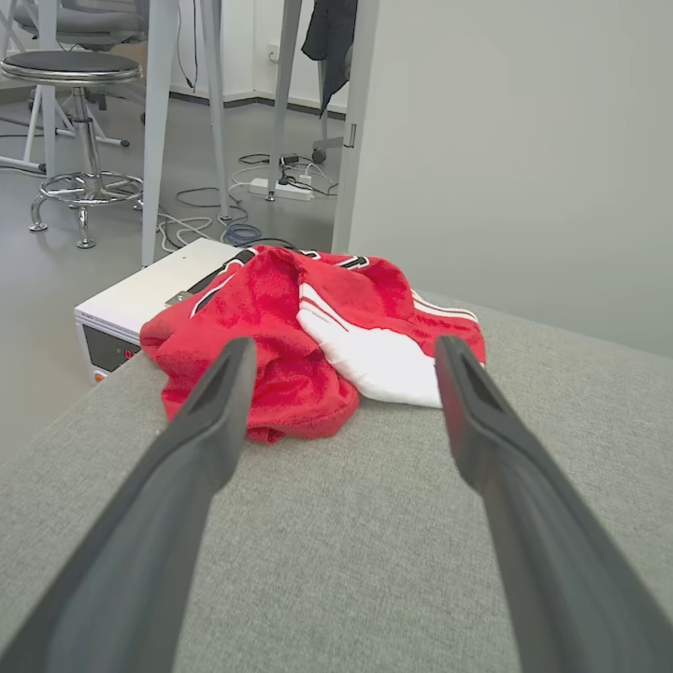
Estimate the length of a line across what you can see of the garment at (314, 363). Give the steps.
Real size ~ 12.8 cm
Edge pixels: (302, 252), (322, 435)
Apparent size = sqrt((322 - 302)**2 + (435 - 252)**2) = 184 px
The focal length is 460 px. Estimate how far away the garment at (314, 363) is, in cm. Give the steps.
Distance from the camera = focal length * real size / apparent size = 460 * 12.8 / 184 = 32.0 cm
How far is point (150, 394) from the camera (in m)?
0.327
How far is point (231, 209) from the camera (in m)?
1.556
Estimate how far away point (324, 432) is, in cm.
28.8
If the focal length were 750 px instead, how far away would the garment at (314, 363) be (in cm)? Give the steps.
Distance from the camera = focal length * real size / apparent size = 750 * 12.8 / 184 = 52.2 cm
